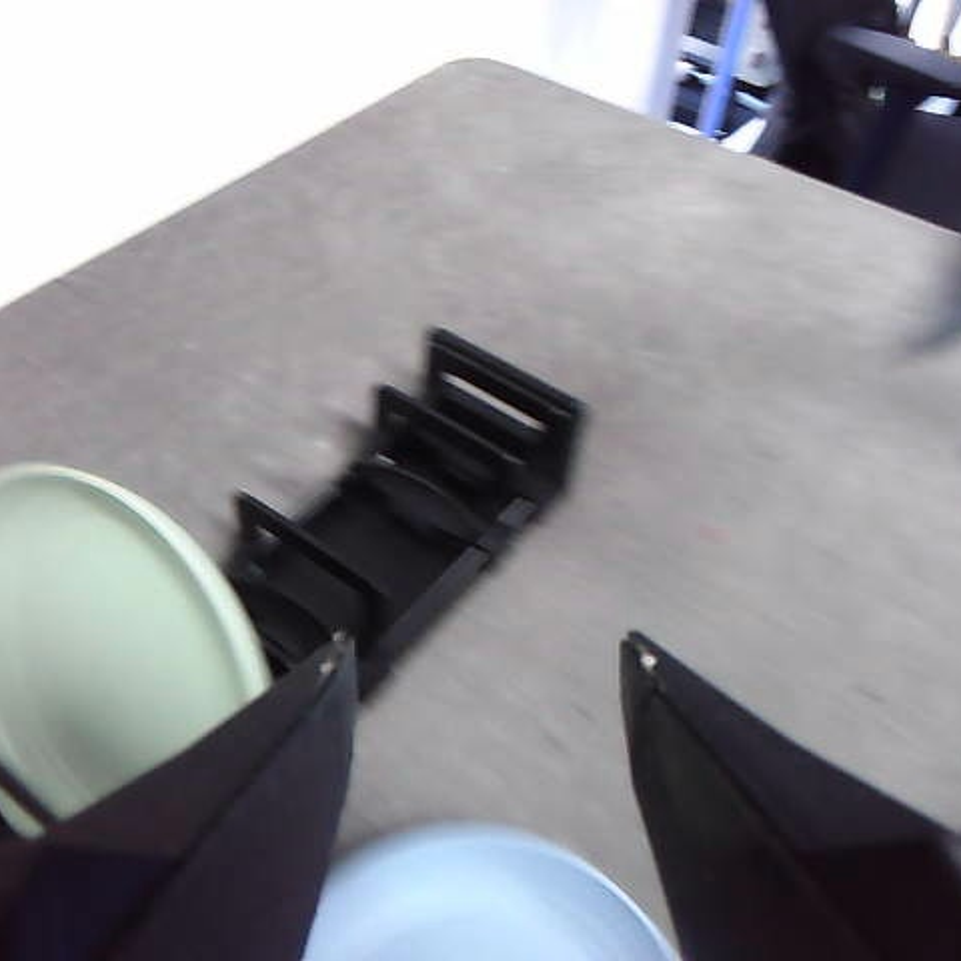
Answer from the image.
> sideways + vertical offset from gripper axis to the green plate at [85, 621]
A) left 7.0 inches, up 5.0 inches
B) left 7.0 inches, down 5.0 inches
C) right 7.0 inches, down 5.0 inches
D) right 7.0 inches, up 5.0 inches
B
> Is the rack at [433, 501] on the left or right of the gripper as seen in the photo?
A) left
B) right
A
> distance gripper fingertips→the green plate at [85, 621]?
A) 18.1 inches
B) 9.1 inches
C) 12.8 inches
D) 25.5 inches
C
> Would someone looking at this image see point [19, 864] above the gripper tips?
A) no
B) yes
A
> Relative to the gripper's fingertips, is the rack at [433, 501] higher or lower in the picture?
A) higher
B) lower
A
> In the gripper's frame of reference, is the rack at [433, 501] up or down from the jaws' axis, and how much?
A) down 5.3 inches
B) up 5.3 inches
A
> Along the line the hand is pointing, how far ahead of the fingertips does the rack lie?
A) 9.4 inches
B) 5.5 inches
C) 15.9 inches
C
